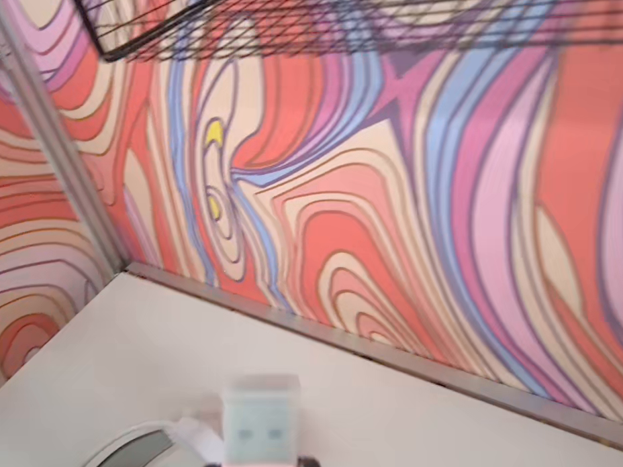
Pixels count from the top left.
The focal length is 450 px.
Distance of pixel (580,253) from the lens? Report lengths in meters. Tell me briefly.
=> The distance between the lens and pixel (580,253) is 0.384 m.
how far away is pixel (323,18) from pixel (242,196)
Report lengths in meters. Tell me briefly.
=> Measured point to point, pixel (242,196) and pixel (323,18) are 0.230 m apart.
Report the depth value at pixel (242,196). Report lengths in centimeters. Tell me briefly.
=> The distance from the camera to pixel (242,196) is 54.4 cm.
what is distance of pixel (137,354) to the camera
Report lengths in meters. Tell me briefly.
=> The distance between the lens and pixel (137,354) is 0.583 m.
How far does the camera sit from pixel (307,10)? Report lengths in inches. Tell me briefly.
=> From where the picture was taken, pixel (307,10) is about 14.9 in away.
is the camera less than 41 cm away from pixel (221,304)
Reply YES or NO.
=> NO
